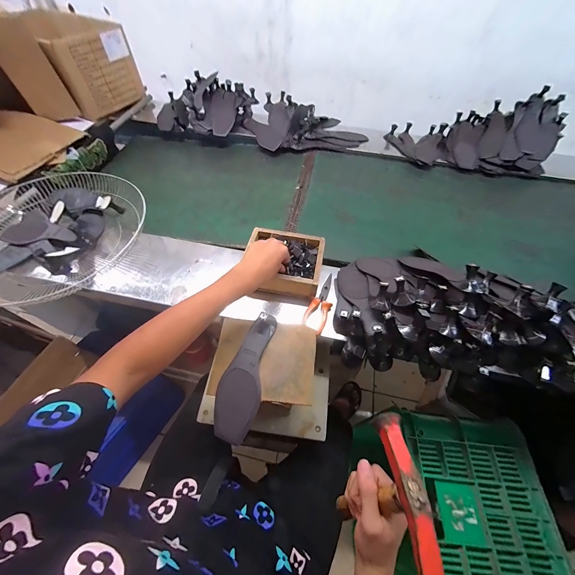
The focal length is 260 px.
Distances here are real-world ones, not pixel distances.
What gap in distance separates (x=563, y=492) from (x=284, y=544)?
0.618 meters

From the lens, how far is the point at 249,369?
464 mm

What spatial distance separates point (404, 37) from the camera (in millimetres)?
1478

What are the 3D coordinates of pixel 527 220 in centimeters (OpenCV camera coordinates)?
(73.8, -20.5, 78.7)

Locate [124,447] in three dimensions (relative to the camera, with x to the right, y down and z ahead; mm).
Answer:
(-570, 560, 895)

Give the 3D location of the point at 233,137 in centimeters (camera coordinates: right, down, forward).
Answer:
(-20.8, -58.3, 99.3)

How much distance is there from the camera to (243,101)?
103.2 cm

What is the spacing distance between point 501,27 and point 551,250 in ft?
5.226

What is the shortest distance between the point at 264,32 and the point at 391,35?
29.19 inches

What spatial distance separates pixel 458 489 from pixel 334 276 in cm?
57.0

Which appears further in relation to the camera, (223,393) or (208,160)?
(208,160)

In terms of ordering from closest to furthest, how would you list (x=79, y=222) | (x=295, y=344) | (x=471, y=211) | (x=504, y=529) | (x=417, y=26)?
1. (x=295, y=344)
2. (x=504, y=529)
3. (x=79, y=222)
4. (x=471, y=211)
5. (x=417, y=26)

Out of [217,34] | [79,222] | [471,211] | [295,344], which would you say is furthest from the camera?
[217,34]

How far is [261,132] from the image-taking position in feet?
3.307

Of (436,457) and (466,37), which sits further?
(466,37)

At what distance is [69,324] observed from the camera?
135.2 centimetres

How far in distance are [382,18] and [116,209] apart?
1786 mm

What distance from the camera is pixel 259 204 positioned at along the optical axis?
79.6 centimetres

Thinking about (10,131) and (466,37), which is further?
(466,37)

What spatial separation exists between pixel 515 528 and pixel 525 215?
820mm

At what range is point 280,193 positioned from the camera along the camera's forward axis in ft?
2.708

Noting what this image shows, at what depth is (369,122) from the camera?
1.698 meters

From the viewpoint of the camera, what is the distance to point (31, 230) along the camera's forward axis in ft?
2.160
